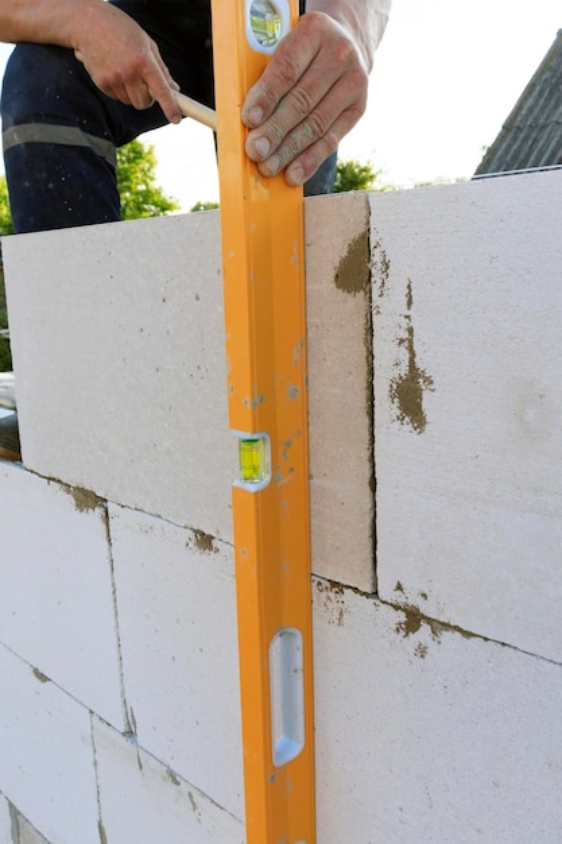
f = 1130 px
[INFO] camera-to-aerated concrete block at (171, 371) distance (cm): 87.0
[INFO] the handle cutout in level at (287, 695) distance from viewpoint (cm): 80.7
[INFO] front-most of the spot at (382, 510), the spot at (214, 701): spot at (382, 510)
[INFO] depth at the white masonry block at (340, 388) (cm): 75.8
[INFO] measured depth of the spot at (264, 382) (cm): 73.5
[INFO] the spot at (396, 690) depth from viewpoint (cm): 76.6
